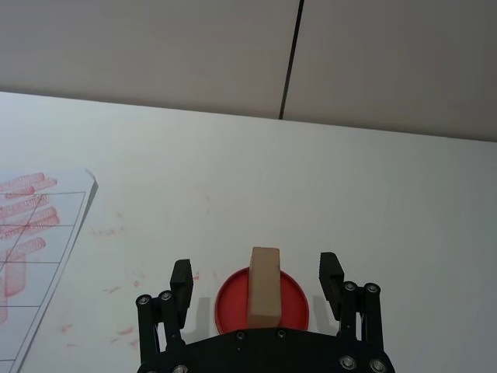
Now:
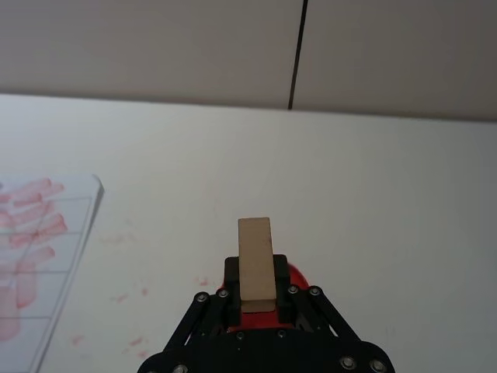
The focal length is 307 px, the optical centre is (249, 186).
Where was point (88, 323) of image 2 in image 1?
[78, 313]
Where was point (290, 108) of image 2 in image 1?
[280, 118]
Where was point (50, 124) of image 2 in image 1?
[45, 121]
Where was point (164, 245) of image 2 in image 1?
[156, 240]
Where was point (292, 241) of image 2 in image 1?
[280, 240]
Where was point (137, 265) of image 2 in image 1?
[129, 258]
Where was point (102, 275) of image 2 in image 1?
[93, 267]
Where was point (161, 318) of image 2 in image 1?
hidden
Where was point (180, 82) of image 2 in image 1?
[176, 89]
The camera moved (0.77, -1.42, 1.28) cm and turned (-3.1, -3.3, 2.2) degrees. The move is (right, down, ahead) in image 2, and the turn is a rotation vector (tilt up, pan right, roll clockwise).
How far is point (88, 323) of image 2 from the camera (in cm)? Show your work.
Match in image 1: (78, 313)
Lens distortion: small
Without the rotation = (78, 313) rotated by (3.1, 3.3, -2.2) degrees = (108, 296)
Shift in y = 296 - 323 = -27 px
Pixels from centre = 296 - 186 = 110 px
Depth = (focal length × move down - pixels from centre × move ahead) / shift = (307 × (-1.42) - 110 × 1.28) / (-27) = (-435.94 - 140.8) / (-27) = -576.74 / (-27) = 21.4 cm
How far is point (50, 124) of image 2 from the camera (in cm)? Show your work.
Match in image 1: (45, 121)
Lens distortion: small
Without the rotation = (45, 121) rotated by (3.1, 3.3, -2.2) degrees = (65, 114)
Shift in x = 65 - 50 = 15 px
Pixels from centre = 65 - 249 = -184 px
Depth = (focal length × move right - pixels from centre × move ahead) / shift = (307 × 0.77 - (-184) × 1.28) / 15 = (236.39 - (-235.52)) / 15 = 471.91 / 15 = 31.5 cm
